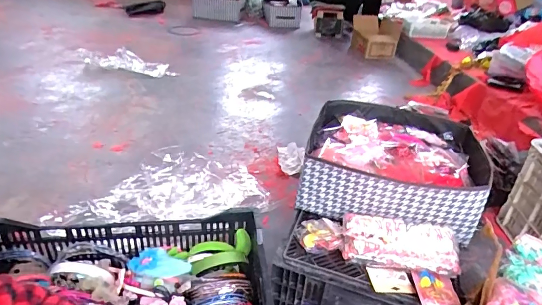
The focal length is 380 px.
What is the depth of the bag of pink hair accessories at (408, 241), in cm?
80.4
